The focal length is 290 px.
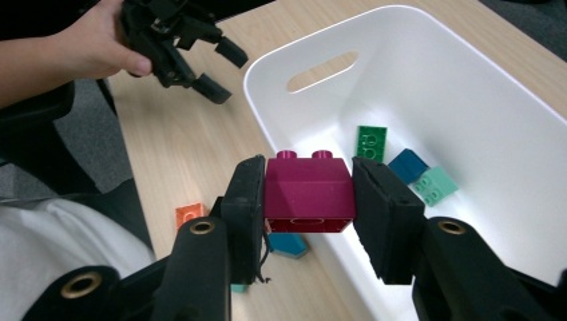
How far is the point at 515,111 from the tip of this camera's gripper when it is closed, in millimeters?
208

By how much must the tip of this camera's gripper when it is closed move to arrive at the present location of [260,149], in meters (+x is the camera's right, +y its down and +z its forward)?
(-0.038, -0.021, 0.264)

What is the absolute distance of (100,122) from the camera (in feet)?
3.966

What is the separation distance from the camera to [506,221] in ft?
0.876

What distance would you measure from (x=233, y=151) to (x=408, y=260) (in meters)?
0.319

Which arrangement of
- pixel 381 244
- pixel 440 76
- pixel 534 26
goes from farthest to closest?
1. pixel 534 26
2. pixel 440 76
3. pixel 381 244

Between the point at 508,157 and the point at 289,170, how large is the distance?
0.231 m

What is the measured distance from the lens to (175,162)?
0.377 meters

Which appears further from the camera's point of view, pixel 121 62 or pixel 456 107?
pixel 121 62

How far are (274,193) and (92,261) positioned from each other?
1.101 feet

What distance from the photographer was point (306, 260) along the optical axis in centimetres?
30.9

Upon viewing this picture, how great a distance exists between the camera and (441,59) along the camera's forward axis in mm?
261

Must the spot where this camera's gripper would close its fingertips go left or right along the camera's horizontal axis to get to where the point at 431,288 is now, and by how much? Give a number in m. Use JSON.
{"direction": "right", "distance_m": 0.026}

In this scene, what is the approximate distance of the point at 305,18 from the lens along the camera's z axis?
1.607 feet

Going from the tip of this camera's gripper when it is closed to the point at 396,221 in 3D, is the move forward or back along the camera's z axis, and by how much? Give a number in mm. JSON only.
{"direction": "back", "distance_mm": 40}

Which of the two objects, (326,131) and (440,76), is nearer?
(440,76)

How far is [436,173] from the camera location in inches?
11.92

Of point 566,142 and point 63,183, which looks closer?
point 566,142

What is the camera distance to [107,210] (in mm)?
424

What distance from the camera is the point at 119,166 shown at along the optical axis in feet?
3.622

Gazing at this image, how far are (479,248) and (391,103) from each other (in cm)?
31.8

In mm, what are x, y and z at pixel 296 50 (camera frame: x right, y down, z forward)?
(12, -97, 257)

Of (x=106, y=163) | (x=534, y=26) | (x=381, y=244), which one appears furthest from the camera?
(x=534, y=26)

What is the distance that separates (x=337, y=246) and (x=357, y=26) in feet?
0.718

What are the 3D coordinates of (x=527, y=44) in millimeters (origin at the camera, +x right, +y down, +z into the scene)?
(362, -171, 428)

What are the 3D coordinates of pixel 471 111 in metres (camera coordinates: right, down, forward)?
(0.169, -0.044, 0.260)

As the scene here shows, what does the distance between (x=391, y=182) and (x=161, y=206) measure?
12.77 inches
